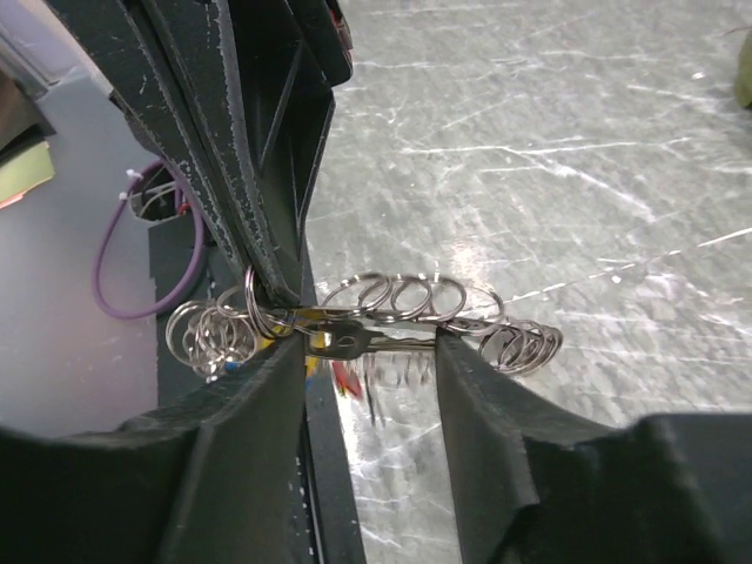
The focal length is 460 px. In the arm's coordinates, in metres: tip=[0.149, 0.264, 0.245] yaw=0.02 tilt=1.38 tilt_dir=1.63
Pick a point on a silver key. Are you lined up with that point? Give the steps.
Silver key: pixel (370, 340)
Going straight down, the gripper lands at: (371, 343)
Error right in the image ≈ -0.001 m
Error up in the image ≈ 0.002 m
Image right, in the arm's axes = (cos(yaw), sin(yaw)) = (cos(0.02), sin(0.02)) = (1.000, 0.020)
Image up, in the arm's axes = (-sin(yaw), cos(yaw)) = (-0.020, 1.000)
Move = error right × image right + error up × image up = -0.001 × (1.000, 0.020) + 0.002 × (-0.020, 1.000) = (-0.001, 0.002) m
Goal = tip + move = (0.149, 0.264) + (-0.001, 0.002) = (0.148, 0.266) m
Distance to move = √((-0.001)² + 0.002²) = 0.002 m
Lined up (within 0.02 m)? 0.002 < 0.02, so yes
